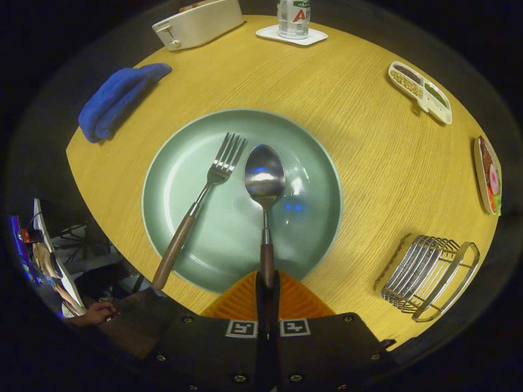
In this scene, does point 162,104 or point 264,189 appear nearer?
point 264,189

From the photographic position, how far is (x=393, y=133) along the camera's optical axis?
0.578ft

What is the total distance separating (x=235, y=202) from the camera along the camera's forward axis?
0.183m

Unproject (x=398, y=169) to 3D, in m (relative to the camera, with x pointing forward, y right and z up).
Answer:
(0.171, 0.168, 0.040)

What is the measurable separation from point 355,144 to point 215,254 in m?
0.213

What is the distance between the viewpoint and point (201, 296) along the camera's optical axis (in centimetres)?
18.1

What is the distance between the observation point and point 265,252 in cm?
14.0

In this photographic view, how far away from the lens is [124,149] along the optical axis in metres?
0.215

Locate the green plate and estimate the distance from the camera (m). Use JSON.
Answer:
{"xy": [173, 179], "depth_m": 0.187}

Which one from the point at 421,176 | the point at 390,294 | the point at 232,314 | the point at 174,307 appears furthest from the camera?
the point at 174,307

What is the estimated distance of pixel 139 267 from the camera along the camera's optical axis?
192 millimetres

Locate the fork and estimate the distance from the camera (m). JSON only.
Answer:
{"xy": [200, 202], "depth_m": 0.174}

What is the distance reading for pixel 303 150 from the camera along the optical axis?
172mm

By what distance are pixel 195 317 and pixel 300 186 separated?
6.16 inches

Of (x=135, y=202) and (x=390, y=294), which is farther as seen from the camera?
(x=135, y=202)

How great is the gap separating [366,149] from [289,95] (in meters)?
0.127

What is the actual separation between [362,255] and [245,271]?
0.429 ft

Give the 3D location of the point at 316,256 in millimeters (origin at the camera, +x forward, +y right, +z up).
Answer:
(151, 50, -65)

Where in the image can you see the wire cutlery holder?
[428,278]

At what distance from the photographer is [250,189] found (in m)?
0.166
